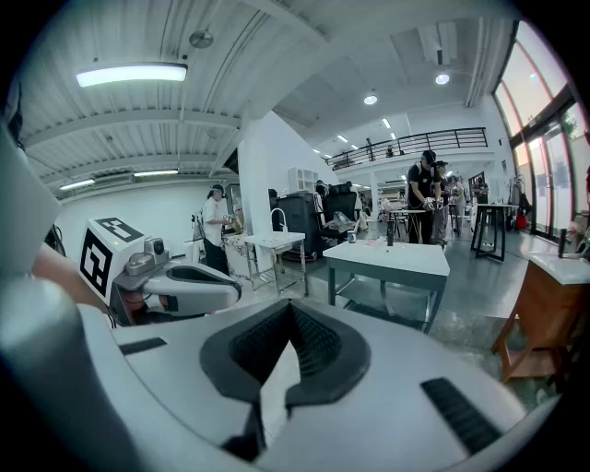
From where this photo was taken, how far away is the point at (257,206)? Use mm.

1999 millimetres

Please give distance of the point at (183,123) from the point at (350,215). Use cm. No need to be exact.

302 centimetres

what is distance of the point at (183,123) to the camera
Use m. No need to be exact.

1.48 metres

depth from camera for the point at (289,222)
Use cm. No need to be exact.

210 centimetres

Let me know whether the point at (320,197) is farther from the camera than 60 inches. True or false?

True

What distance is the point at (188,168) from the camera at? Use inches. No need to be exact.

141 inches

